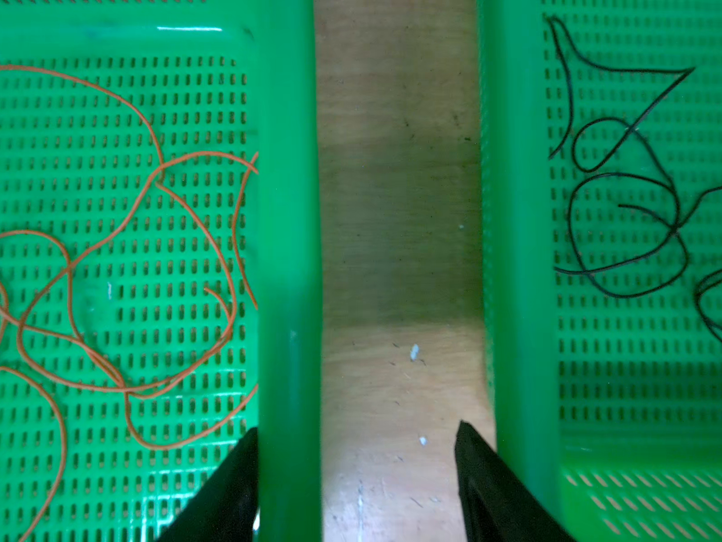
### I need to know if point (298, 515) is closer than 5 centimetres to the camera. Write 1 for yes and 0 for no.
0

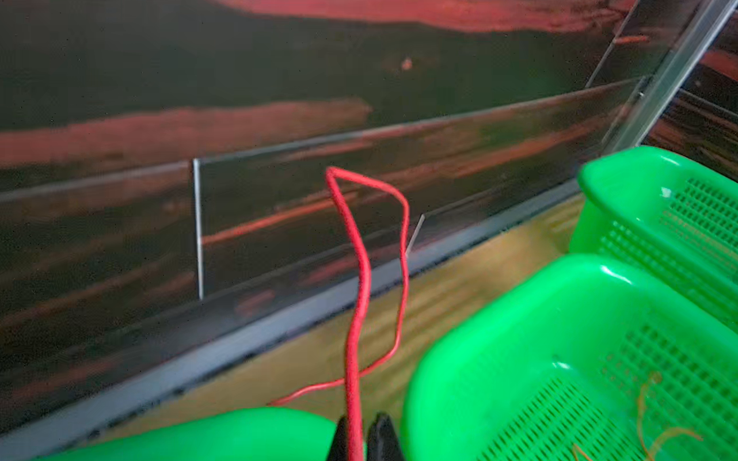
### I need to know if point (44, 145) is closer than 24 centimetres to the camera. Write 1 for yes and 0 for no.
1

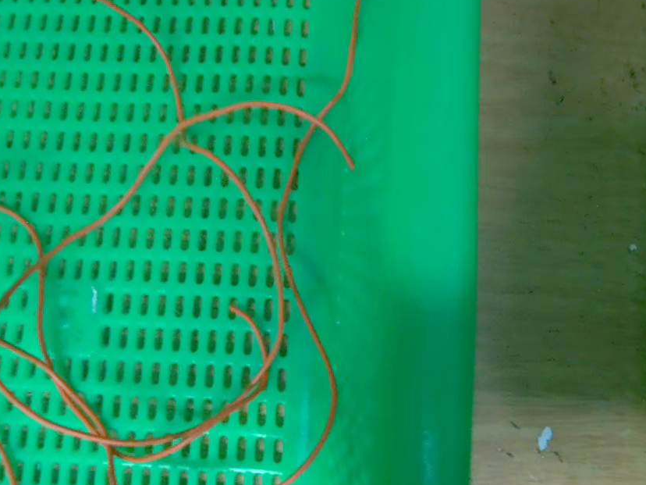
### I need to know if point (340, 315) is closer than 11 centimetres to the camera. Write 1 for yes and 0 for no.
0

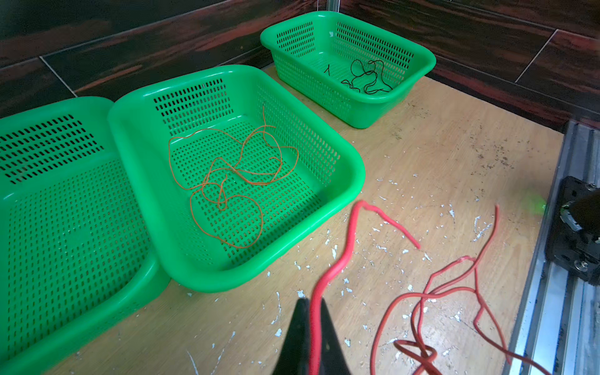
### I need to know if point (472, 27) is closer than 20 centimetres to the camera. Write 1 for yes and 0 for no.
0

